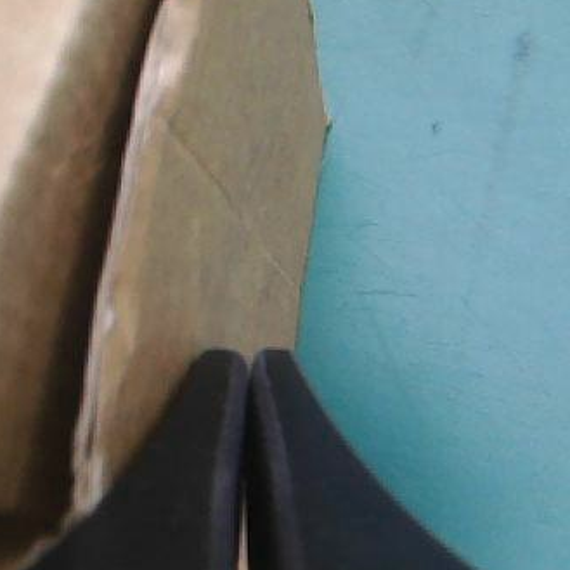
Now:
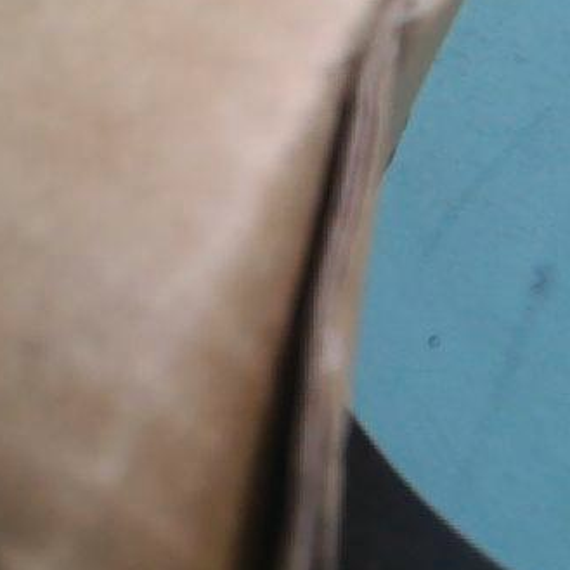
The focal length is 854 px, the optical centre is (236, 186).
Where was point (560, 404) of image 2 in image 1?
[555, 150]
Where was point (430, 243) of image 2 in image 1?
[417, 42]
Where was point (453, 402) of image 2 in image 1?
[462, 174]
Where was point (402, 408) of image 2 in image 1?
[420, 189]
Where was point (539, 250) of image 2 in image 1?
[516, 20]
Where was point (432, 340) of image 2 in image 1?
[435, 126]
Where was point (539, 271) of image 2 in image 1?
[519, 39]
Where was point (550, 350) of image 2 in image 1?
[539, 107]
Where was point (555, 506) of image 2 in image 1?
[563, 234]
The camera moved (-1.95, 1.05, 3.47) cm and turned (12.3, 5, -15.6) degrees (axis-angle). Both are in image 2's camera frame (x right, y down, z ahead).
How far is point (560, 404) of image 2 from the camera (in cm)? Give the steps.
In image 1: (555, 150)
Lens distortion: small
Without the rotation = (555, 150) rotated by (-12.3, -5, 15.6) degrees = (453, 409)
Shift in x = 453 − 560 = -107 px
Pixels from centre = 453 − 236 = 217 px
Depth = (focal length × move right − pixels from centre × move ahead) ÷ shift = (854 × (-1.95) − 217 × 3.47) ÷ (-107) = (-1665.3 − 752.99) ÷ (-107) = -2418.29 ÷ (-107) = 22.6 cm
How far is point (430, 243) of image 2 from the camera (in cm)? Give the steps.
In image 1: (417, 42)
Lens distortion: small
Without the rotation = (417, 42) rotated by (-12.3, -5, 15.6) degrees = (347, 268)
Shift in x = 347 − 430 = -83 px
Pixels from centre = 347 − 236 = 111 px
Depth = (focal length × move right − pixels from centre × move ahead) ÷ shift = (854 × (-1.95) − 111 × 3.47) ÷ (-83) = (-1665.3 − 385.17) ÷ (-83) = -2050.47 ÷ (-83) = 24.7 cm
